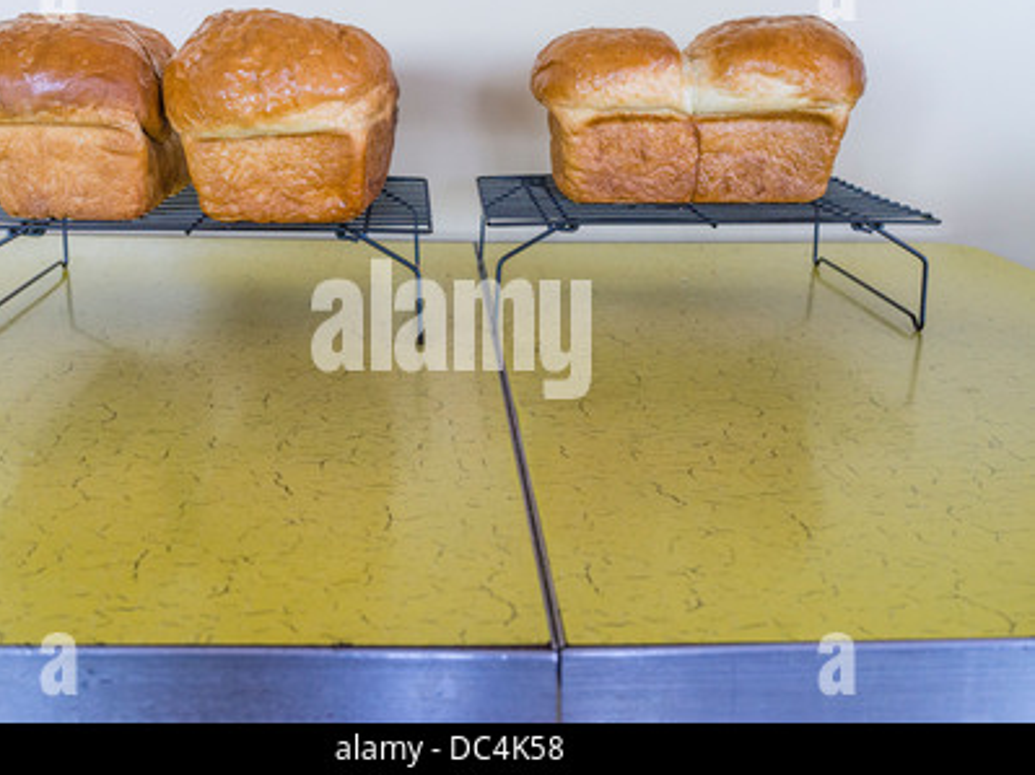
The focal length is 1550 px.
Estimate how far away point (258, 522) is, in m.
0.825
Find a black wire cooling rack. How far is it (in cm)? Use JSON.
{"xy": [188, 219], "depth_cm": 104.5}
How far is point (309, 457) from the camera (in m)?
0.893
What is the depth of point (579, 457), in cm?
89.0
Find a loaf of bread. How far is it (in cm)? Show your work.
Location: (699, 112)
Endpoints: (551, 120), (859, 97)
Apparent size = √((859 - 551)² + (120 - 97)²) = 309 px
Physical size ≈ 21.2 cm
Depth = focal length × physical size / apparent size = 1550 × 21.2 / 309 = 106.3 cm
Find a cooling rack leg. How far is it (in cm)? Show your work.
Location: (875, 291)
Endpoints: (813, 231), (924, 299)
Apparent size = √((924 - 813)² + (299 - 231)²) = 130 px
Physical size ≈ 9.2 cm
Depth = focal length × physical size / apparent size = 1550 × 9.2 / 130 = 109.7 cm
